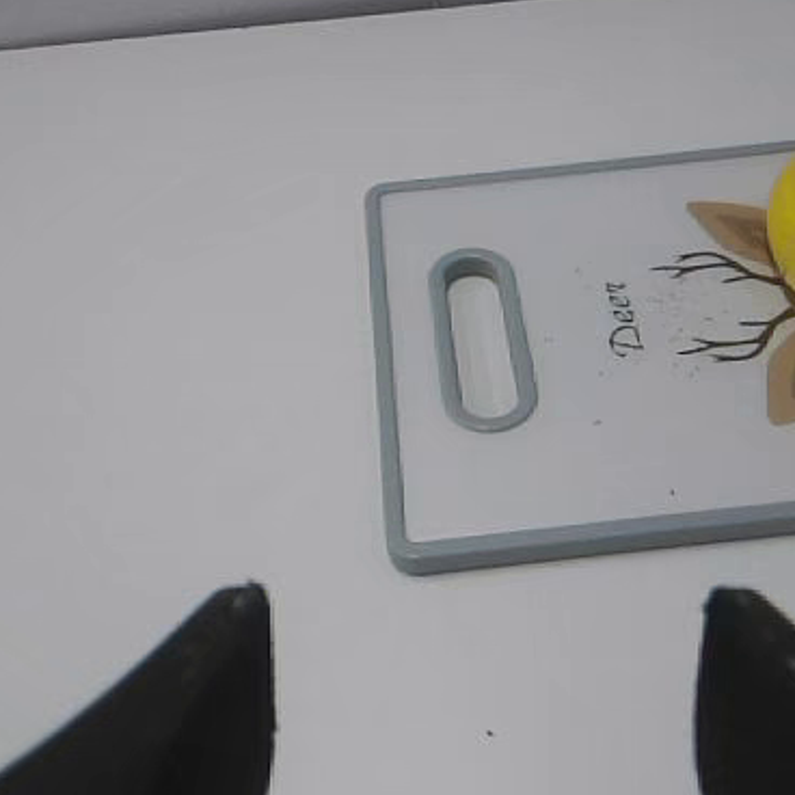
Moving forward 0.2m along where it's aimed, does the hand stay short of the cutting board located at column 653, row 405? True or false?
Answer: true
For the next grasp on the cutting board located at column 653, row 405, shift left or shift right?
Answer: right
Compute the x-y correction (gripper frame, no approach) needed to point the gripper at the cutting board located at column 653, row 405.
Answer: 0.074m to the right, 0.089m down
